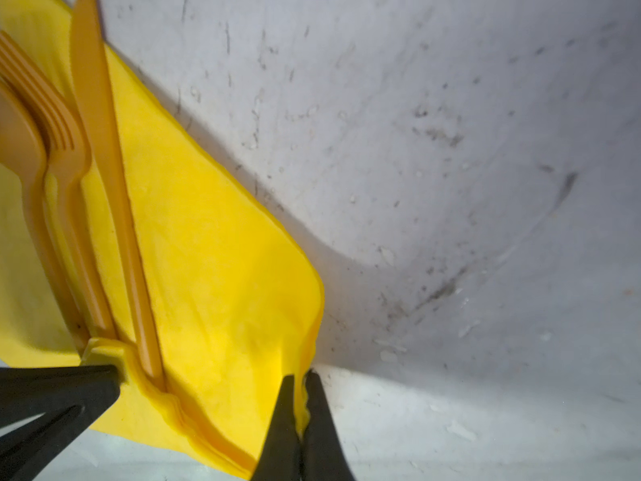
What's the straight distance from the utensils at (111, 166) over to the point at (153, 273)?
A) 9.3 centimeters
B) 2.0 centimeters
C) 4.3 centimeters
C) 4.3 centimeters
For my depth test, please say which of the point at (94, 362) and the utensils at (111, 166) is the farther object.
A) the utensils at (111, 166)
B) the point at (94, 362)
B) the point at (94, 362)
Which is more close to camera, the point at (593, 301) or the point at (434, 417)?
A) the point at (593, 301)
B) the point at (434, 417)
A) the point at (593, 301)
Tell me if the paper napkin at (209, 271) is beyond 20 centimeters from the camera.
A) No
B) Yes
A) No
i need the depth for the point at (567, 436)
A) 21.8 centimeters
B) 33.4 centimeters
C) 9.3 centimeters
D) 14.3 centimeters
C) 9.3 centimeters
